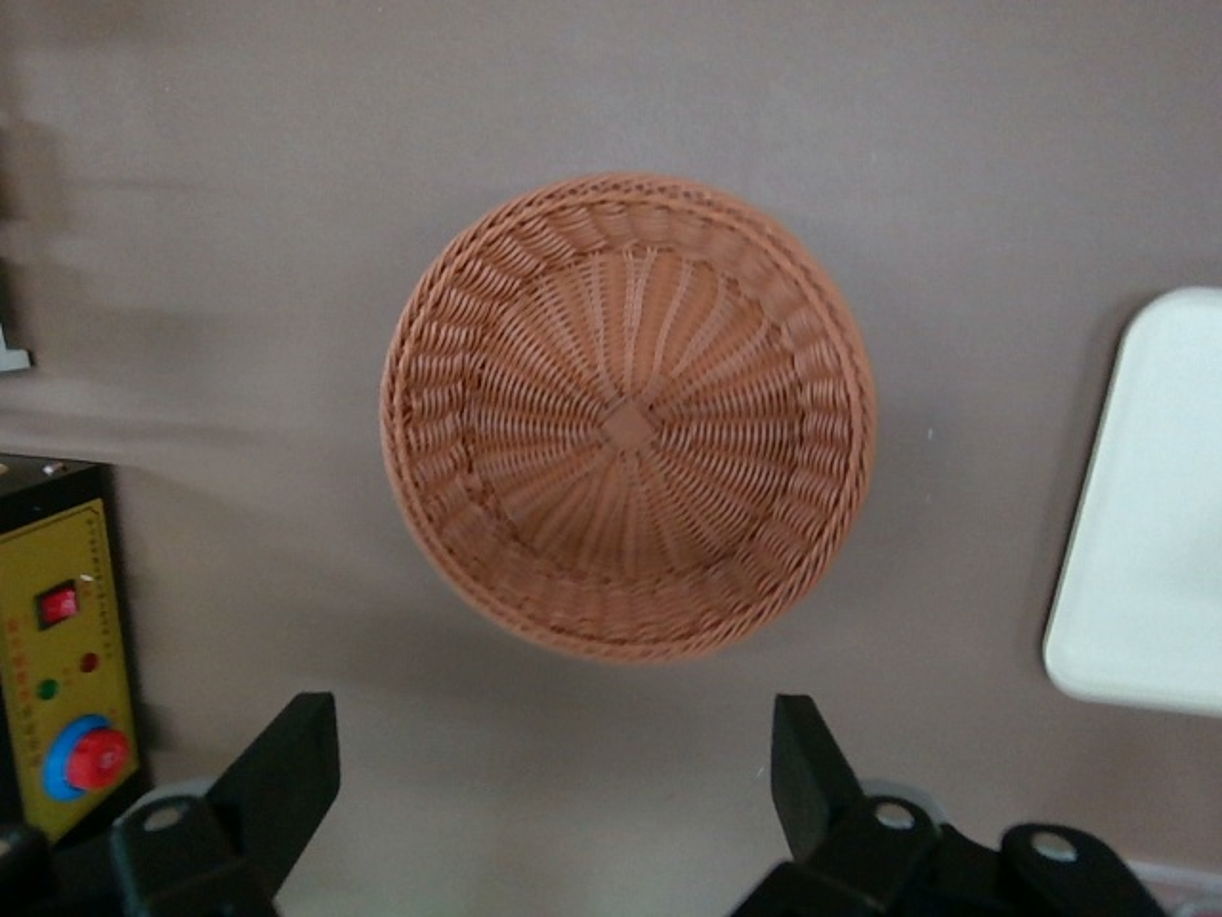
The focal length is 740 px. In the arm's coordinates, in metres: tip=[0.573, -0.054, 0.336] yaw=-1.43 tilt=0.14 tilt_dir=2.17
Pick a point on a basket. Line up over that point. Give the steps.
Basket: pixel (631, 386)
Spot straight below the gripper: (657, 436)
Error right in the image ≈ -0.017 m
Error up in the image ≈ 0.032 m
Image right, in the arm's axes = (cos(yaw), sin(yaw)) = (cos(-1.43), sin(-1.43)) = (0.140, -0.990)
Image up, in the arm's axes = (-sin(yaw), cos(yaw)) = (0.990, 0.140)
Move = error right × image right + error up × image up = -0.017 × (0.140, -0.990) + 0.032 × (0.990, 0.140) = (0.029, 0.021) m
New position = tip + move = (0.573, -0.054) + (0.029, 0.021) = (0.602, -0.033) m
Length of the move = √(0.029² + 0.021²) = 0.036 m
Lined up to begin with (within 0.02 m)? 0.036 ≥ 0.02, so no
